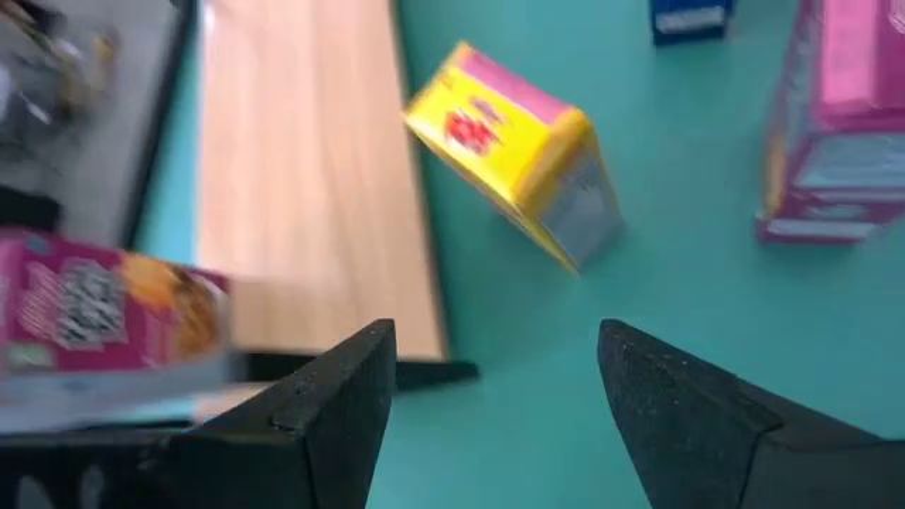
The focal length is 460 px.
Query: Calculate the tool-frame translation, excluding approach, that aligns the gripper with the pink Raisin Bran cereal box at (835,168). Measure in cm. Just the number. Positive means right and up.
Result: [11.2, 3.3]
Query: What's the depth of the pink Raisin Bran cereal box at (835,168) in this frame? Measure in cm. Just the number.
Result: 14.7
